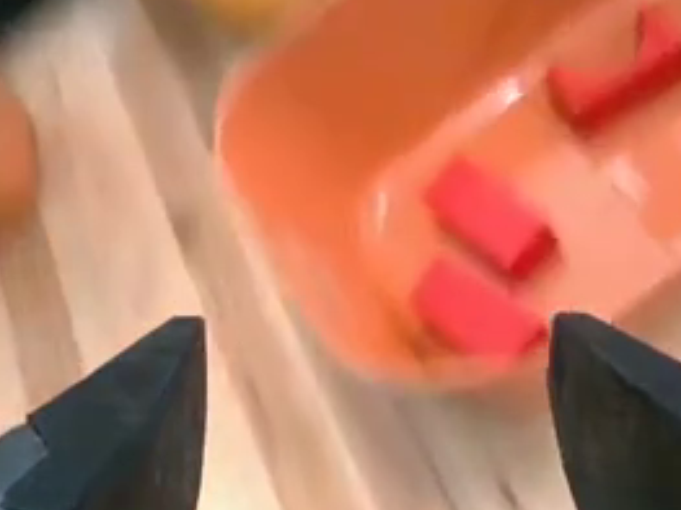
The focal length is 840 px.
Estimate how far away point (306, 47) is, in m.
0.39
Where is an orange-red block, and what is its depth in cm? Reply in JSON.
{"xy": [482, 216], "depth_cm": 39.6}
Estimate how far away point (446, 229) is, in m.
0.41
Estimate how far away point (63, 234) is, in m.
0.58
